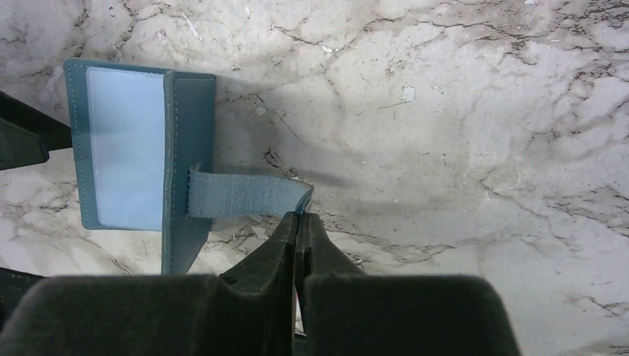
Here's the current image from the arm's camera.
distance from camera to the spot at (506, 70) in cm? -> 15.1 cm
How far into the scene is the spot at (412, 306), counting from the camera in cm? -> 3.2 cm
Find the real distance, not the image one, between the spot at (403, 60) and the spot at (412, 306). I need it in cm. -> 15.2 cm
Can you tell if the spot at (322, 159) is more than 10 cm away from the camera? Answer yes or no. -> Yes
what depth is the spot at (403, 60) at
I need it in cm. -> 16.1 cm
